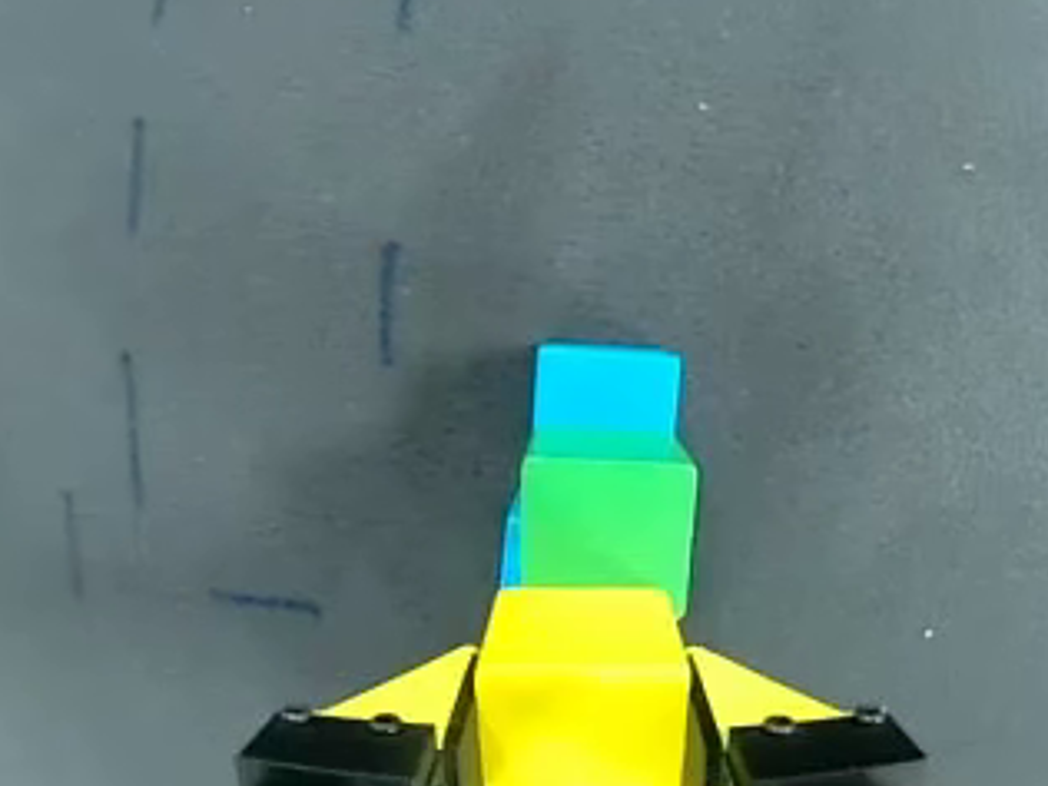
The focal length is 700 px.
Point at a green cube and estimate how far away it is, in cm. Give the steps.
Location: (601, 495)
Edge pixels: (522, 513), (690, 527)
Apparent size = sqrt((690 - 522)^2 + (527 - 513)^2) = 169 px
True size: about 2.9 cm
Distance = focal length * true size / apparent size = 700 * 2.9 / 169 = 12.0 cm
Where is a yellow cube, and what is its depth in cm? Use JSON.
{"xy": [582, 674], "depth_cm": 9.4}
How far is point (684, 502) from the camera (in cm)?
11.7
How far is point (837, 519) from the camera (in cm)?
17.8
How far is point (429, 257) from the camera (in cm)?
17.2
